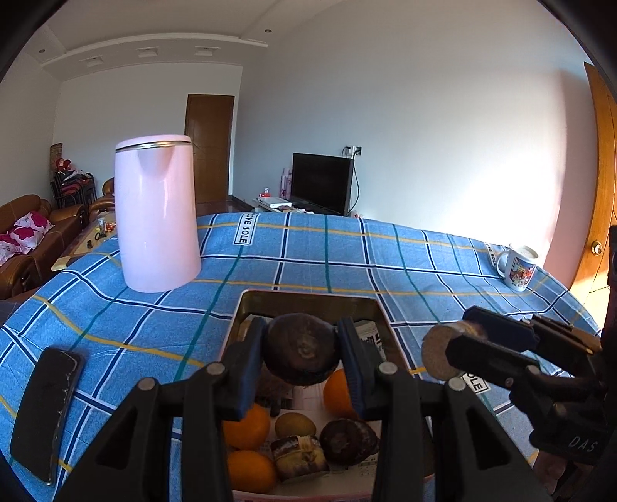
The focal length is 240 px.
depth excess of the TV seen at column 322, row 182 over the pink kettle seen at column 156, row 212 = 1.57 m.
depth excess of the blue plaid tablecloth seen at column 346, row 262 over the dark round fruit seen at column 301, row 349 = 0.32 m.
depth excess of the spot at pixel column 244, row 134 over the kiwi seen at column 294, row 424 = 3.33 m.
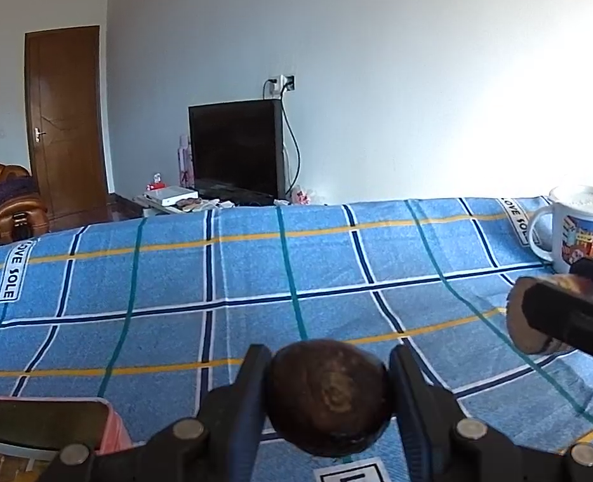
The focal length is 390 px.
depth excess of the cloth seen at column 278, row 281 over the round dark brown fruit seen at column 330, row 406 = 0.27 m.
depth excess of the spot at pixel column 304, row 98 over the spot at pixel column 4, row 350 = 1.37 m.
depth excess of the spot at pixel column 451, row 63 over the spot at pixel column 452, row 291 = 0.76 m.
